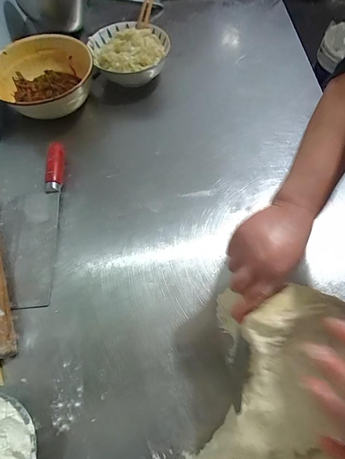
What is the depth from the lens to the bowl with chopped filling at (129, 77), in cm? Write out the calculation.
Edge pixels: (87, 45), (170, 45)
Real size across the line of sight ≈ 18.8 cm
Size in the image = 170 - 87 = 83 px
Focal length ≈ 270 px
Distance = focal length · real size / size in the image = 270 · 18.8 / 83 = 61.2 cm
